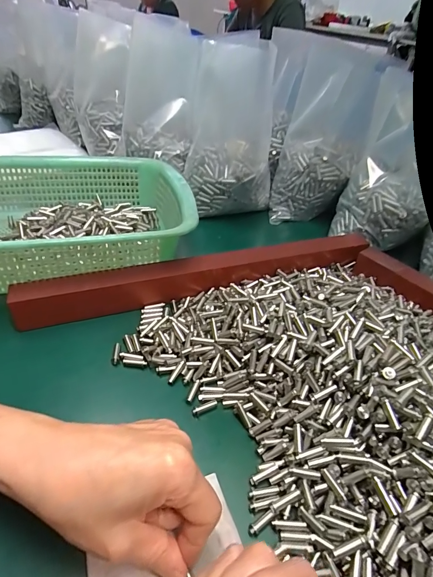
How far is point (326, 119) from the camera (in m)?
0.45
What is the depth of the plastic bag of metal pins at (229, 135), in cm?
47.7
